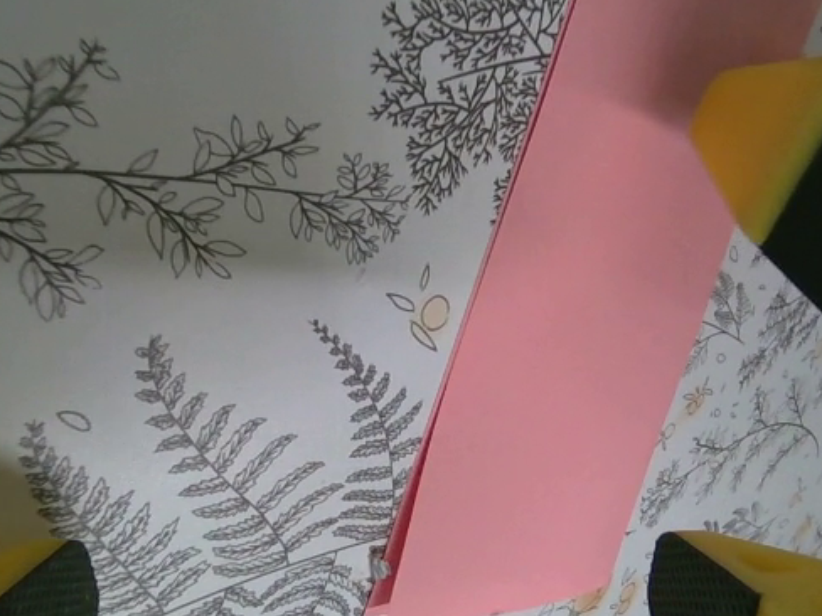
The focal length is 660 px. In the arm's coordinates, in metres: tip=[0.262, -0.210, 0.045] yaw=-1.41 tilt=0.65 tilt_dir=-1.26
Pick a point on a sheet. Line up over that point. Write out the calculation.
Sheet: at (571, 342)
Going straight down, the gripper lands at: (265, 469)
Gap right in the picture ≈ 0.084 m
Gap up in the picture ≈ 0.003 m
Picture right, in the arm's axes = (cos(yaw), sin(yaw)) = (cos(-1.41), sin(-1.41)) = (0.160, -0.987)
Picture up, in the arm's axes = (-sin(yaw), cos(yaw)) = (0.987, 0.160)
Move = gap right × picture right + gap up × picture up = 0.084 × (0.160, -0.987) + 0.003 × (0.987, 0.160) = (0.016, -0.082) m
New position = tip + move = (0.262, -0.210) + (0.016, -0.082) = (0.278, -0.292) m
Length of the move = √(0.016² + (-0.082)²) = 0.084 m
Already lined up (within 0.02 m)? 0.084 ≥ 0.02, so no
